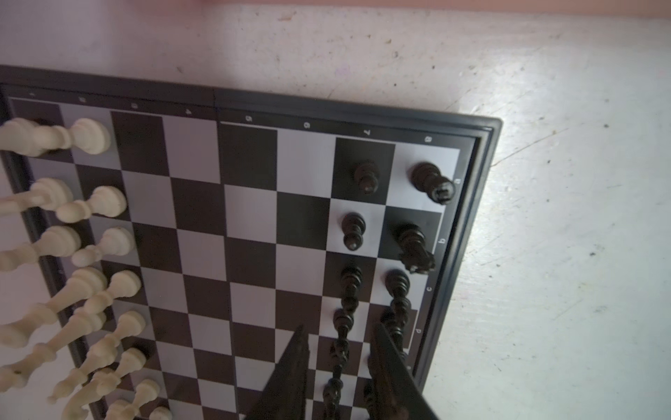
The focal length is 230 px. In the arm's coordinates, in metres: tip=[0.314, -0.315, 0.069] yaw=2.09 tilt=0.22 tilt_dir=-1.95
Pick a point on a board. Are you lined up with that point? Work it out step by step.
Board: at (229, 167)
Spot straight below the gripper: (343, 287)
Offset right in the image ~ -0.057 m
Offset up in the image ~ 0.060 m
Image right, in the arm's axes = (cos(yaw), sin(yaw)) = (cos(2.09), sin(2.09)) = (-0.496, 0.868)
Image up, in the arm's axes = (-sin(yaw), cos(yaw)) = (-0.868, -0.496)
Move = offset right * image right + offset up * image up = -0.057 * (-0.496, 0.868) + 0.060 * (-0.868, -0.496) = (-0.024, -0.079) m
Goal = tip + move = (0.314, -0.315) + (-0.024, -0.079) = (0.290, -0.394) m
Length of the move = sqrt((-0.024)**2 + (-0.079)**2) = 0.083 m
Lined up (within 0.02 m)? 0.083 >= 0.02, so no
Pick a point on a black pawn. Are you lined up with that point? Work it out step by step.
Black pawn: at (352, 225)
Spot straight below the gripper: (343, 287)
Offset right in the image ~ 0.005 m
Offset up in the image ~ 0.036 m
Image right, in the arm's axes = (cos(yaw), sin(yaw)) = (cos(2.09), sin(2.09)) = (-0.496, 0.868)
Image up, in the arm's axes = (-sin(yaw), cos(yaw)) = (-0.868, -0.496)
Move = offset right * image right + offset up * image up = 0.005 * (-0.496, 0.868) + 0.036 * (-0.868, -0.496) = (-0.034, -0.014) m
Goal = tip + move = (0.314, -0.315) + (-0.034, -0.014) = (0.280, -0.329) m
Length of the move = sqrt((-0.034)**2 + (-0.014)**2) = 0.037 m
Lined up (within 0.02 m)? 0.037 >= 0.02, so no
